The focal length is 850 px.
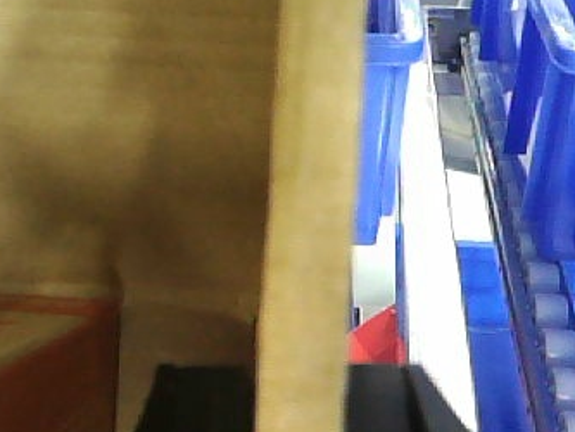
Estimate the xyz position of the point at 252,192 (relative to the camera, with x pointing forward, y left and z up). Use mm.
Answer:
(261, 11, 7)

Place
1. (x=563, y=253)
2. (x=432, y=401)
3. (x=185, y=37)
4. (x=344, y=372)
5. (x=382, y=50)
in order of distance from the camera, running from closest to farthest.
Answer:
(x=344, y=372) → (x=432, y=401) → (x=185, y=37) → (x=382, y=50) → (x=563, y=253)

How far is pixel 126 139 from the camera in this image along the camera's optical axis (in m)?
0.255

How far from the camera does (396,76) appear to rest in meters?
0.528

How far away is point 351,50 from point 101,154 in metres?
0.193

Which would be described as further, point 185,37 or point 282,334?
point 185,37

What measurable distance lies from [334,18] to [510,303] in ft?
1.896

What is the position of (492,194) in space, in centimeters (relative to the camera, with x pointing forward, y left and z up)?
(72.9, -17.5, 1.8)

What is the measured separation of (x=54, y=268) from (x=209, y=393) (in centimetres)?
16.6

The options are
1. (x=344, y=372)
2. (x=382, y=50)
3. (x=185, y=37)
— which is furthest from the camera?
(x=382, y=50)

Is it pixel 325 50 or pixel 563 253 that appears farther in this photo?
pixel 563 253

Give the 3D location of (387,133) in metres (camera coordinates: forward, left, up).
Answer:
(0.576, -0.068, 0.055)

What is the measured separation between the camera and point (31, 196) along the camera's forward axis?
10.23 inches

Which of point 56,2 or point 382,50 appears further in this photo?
point 382,50

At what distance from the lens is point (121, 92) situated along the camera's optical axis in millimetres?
253

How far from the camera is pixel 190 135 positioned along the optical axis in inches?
10.05

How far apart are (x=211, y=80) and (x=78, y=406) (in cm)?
10.2

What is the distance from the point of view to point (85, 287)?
25.7 cm

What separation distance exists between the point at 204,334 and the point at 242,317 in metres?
0.013

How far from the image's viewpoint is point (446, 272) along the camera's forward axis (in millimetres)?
579

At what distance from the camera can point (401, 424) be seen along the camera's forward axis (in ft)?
0.318

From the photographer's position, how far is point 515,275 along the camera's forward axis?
63.2 centimetres

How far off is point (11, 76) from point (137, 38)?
0.129 feet
